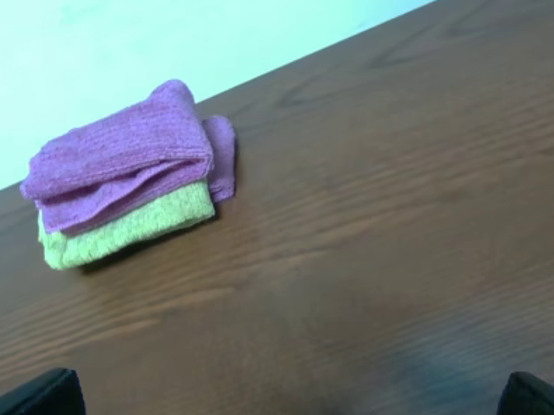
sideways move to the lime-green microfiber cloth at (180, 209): Left 8.7 cm.
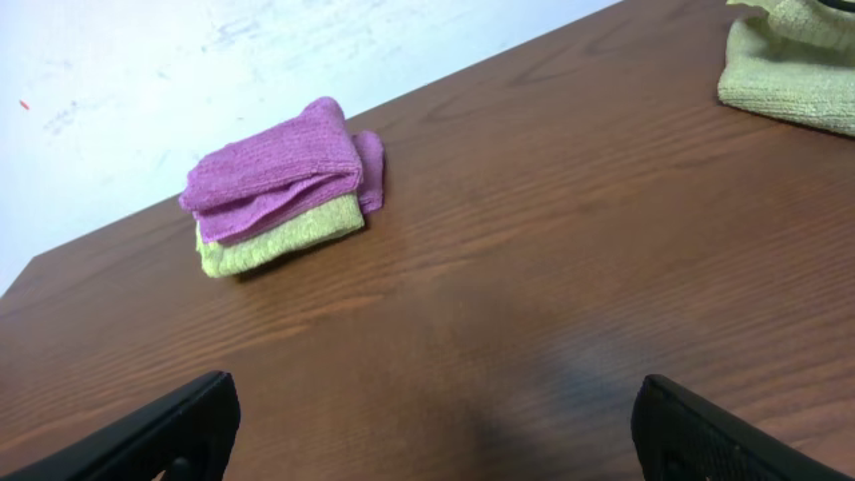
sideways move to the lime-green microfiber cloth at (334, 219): Left 8.4 cm.
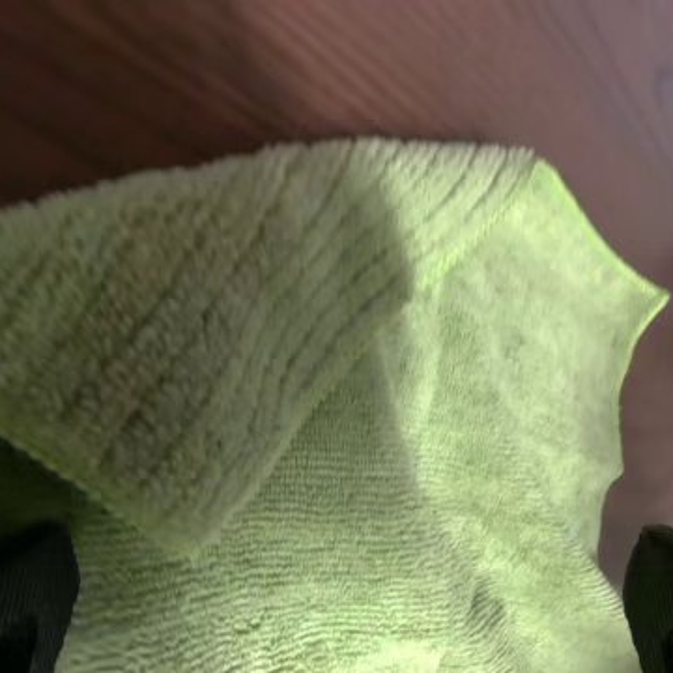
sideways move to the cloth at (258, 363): Left 1.6 cm.
